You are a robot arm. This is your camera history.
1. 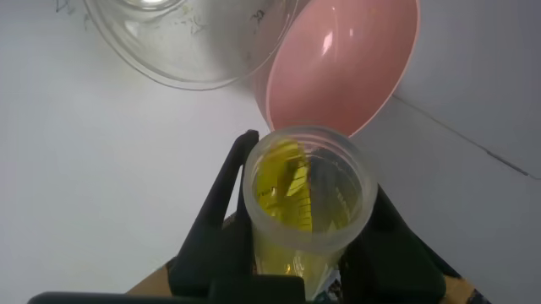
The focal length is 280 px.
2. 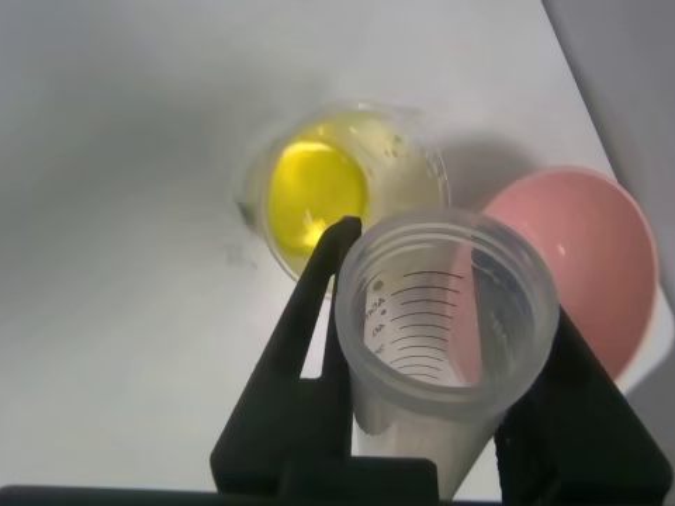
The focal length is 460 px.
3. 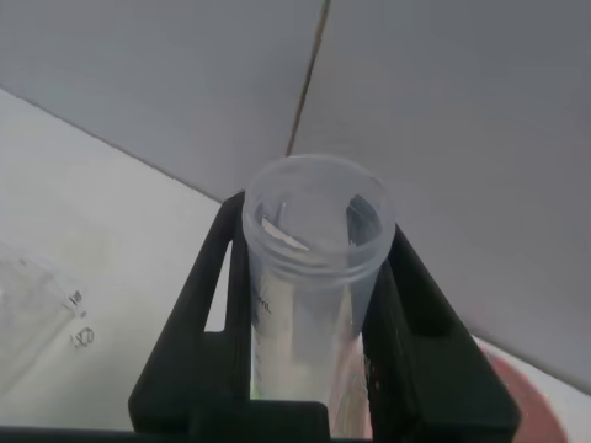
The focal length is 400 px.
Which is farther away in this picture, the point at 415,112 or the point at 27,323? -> The point at 27,323 is the farther one.
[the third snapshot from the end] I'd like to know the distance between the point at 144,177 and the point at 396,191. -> Roughly 414mm in a straight line.
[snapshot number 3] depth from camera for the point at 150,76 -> Roughly 358mm from the viewpoint.
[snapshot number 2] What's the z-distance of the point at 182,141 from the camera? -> Approximately 265mm.
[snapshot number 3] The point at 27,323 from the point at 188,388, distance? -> Around 332mm.
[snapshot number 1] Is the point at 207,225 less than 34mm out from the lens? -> No
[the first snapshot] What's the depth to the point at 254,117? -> Maybe 296mm.
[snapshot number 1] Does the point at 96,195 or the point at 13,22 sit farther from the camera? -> The farther one is the point at 96,195.
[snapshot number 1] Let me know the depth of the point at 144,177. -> That's 266mm.
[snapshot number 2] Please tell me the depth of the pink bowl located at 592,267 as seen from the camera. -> Its depth is about 299mm.
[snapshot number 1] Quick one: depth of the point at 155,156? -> Its depth is about 258mm.
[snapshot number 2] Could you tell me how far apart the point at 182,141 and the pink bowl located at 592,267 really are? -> Best guess: 275mm.
